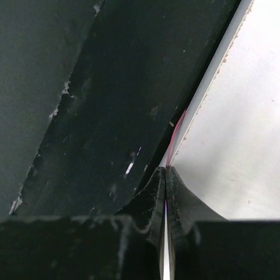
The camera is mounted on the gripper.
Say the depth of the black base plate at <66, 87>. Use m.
about 0.137m

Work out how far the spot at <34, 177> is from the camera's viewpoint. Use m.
about 0.145m

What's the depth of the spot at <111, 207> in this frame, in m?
about 0.155m

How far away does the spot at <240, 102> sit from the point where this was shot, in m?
about 0.148m

